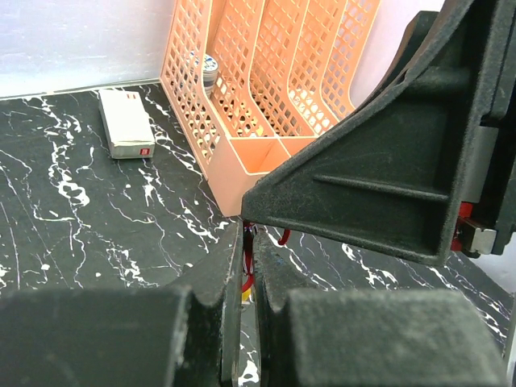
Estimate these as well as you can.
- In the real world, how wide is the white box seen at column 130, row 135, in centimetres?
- Somewhere near 6.2 centimetres.
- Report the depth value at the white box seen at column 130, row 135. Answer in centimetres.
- That's 41.4 centimetres.
